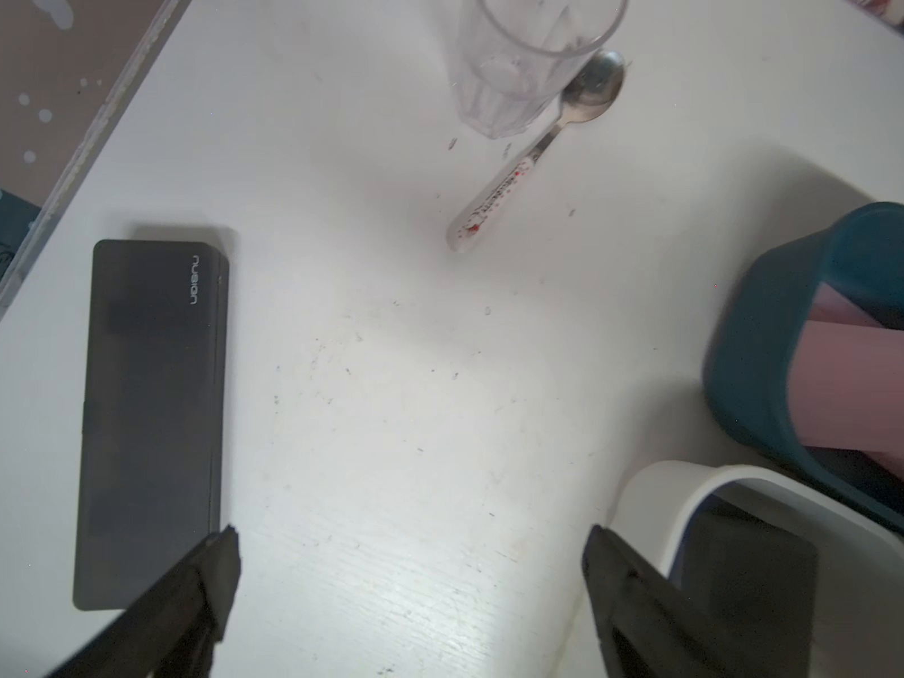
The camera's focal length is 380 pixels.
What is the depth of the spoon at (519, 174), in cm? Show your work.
True span ≈ 17.3 cm
Edge pixels: (454, 249), (622, 57)
Apparent span = √((622 - 454)² + (249 - 57)²) = 255 px
Distance = focal length · true span / apparent span = 380 · 17.3 / 255 = 25.8 cm
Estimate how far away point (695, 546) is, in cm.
21.9
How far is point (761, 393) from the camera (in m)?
0.223
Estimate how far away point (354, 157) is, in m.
0.266
